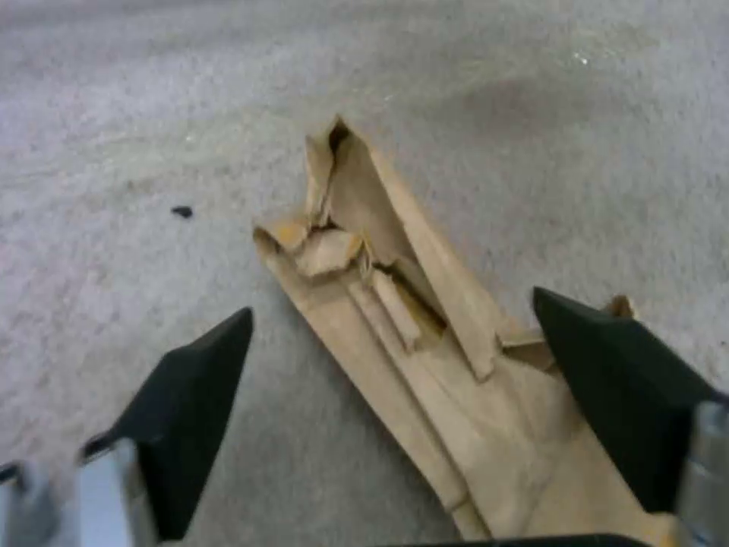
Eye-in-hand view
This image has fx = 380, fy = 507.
Query: Which has the larger distance to the camera, point (398,136) or the bag located at (394,326)?
Result: Probably point (398,136).
Query: Point (206,213) is further than point (34,323) by how much? I need it in mm.
Result: By about 40 millimetres.
Query: distance from camera to point (65,353)? I need it in mm.
Result: 159 millimetres, roughly.
Query: Of point (398,262) and point (721,223), is the latter farther from the camera? Return a boolean.
Result: true
Query: Can you tell how far point (399,483) is from the camera? I need it in mm.
Result: Looks like 139 millimetres.
Query: How much distance lies between point (398,136) and the bag located at (394,326), point to point? I need it in mm.
Result: Around 134 millimetres.
Query: how far between point (721,223) and point (34,323)
I need it in mm.
Result: Close to 365 millimetres.
